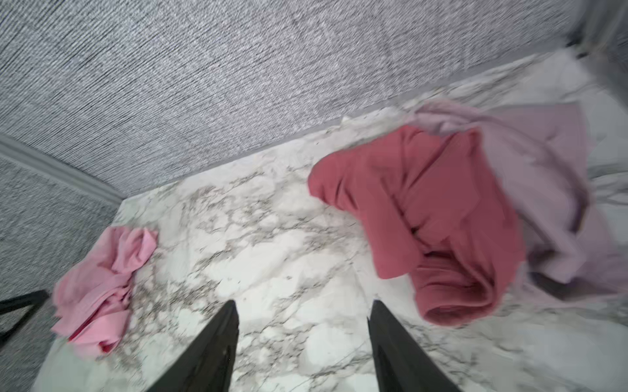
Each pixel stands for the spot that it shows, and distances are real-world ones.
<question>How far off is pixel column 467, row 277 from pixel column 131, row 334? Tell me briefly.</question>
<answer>~58.6 centimetres</answer>
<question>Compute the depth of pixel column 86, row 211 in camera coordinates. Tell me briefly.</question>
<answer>70.0 centimetres from the camera.</answer>
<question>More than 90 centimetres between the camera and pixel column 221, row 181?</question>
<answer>no</answer>
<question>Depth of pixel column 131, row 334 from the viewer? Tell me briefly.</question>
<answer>Roughly 43.7 centimetres.</answer>
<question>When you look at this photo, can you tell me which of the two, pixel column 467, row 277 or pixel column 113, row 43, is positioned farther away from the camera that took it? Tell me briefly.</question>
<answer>Looks like pixel column 113, row 43.</answer>
